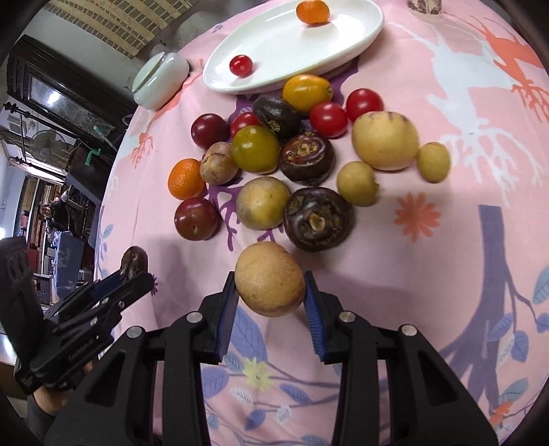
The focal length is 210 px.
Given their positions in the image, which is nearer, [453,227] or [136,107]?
[453,227]

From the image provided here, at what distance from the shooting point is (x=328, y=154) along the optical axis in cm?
13.6

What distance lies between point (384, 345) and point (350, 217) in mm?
83

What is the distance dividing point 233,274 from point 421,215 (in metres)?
0.12

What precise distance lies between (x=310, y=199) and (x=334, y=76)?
13.9 centimetres

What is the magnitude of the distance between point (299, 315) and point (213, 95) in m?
0.29

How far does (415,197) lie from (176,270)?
9.13 inches

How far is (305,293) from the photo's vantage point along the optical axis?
0.353ft

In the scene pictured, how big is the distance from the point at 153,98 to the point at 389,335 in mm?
480

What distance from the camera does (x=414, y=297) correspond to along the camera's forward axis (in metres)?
0.10

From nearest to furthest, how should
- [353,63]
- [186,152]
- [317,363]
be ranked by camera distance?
1. [317,363]
2. [353,63]
3. [186,152]

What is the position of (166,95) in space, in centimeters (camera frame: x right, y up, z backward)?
(-21.0, 25.6, -32.5)

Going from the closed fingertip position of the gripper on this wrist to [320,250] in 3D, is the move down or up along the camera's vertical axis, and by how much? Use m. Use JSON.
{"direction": "up", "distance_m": 0.020}

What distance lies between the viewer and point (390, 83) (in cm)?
13.4

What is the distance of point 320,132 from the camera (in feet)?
0.48

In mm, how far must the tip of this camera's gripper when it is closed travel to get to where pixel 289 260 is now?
31

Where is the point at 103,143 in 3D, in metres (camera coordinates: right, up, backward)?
(-1.295, 0.616, -1.142)

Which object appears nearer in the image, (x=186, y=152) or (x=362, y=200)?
(x=362, y=200)

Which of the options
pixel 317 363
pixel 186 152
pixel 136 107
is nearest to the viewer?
pixel 317 363

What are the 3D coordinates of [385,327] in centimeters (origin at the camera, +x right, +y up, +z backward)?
(7.2, -6.6, -10.8)

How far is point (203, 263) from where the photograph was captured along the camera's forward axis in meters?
0.19

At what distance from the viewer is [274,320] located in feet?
0.48

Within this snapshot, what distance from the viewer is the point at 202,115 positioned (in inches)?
7.68

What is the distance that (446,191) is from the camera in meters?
0.10

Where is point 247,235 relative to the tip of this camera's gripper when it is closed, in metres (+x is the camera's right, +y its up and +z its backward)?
(-0.021, 0.028, -0.037)

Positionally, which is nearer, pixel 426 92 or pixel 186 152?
pixel 426 92

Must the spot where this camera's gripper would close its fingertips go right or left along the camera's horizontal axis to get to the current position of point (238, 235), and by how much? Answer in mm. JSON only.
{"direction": "left", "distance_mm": 28}
